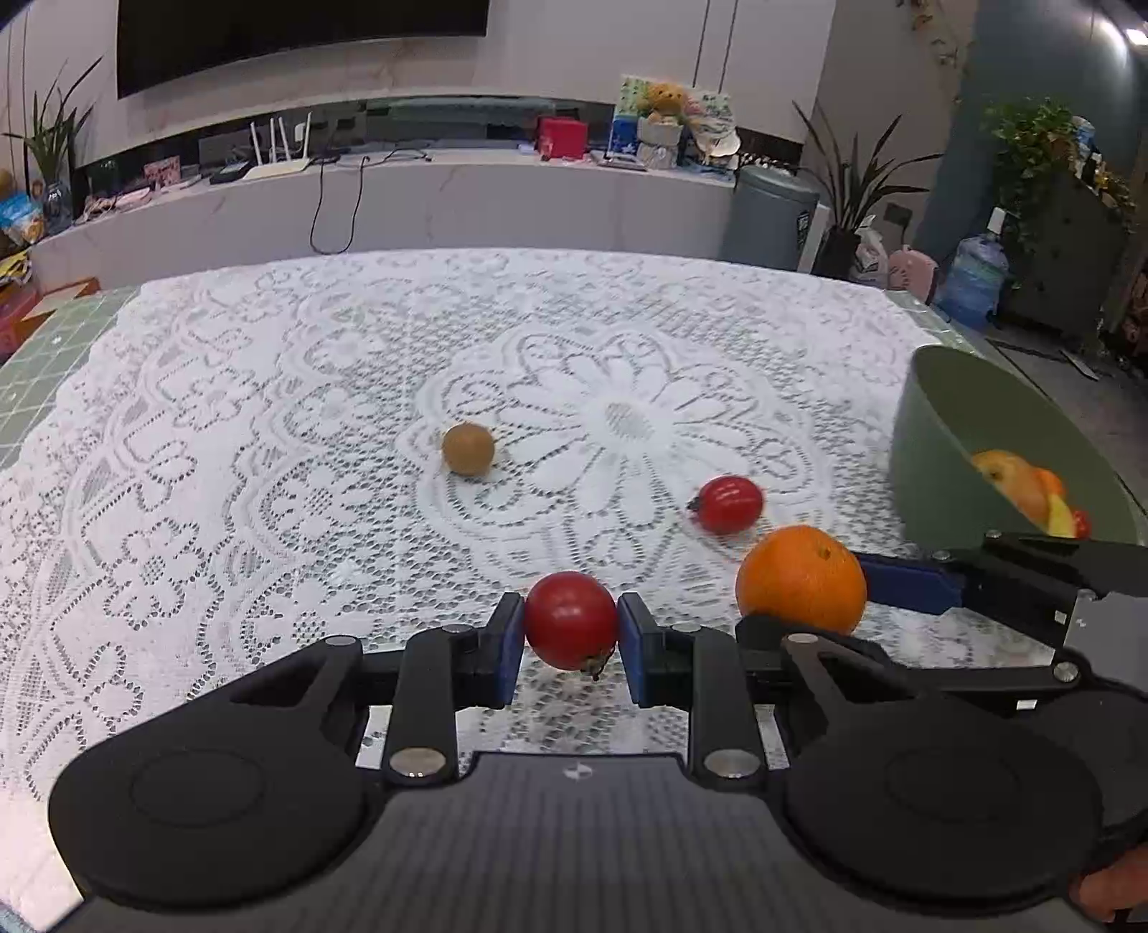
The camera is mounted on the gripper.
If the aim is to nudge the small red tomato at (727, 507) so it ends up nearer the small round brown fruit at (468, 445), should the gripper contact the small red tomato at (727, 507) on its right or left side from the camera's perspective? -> Right
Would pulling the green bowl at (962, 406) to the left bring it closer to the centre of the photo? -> Yes
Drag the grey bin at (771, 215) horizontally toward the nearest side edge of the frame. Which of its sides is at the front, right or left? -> Right
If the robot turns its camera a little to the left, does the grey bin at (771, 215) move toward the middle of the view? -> No
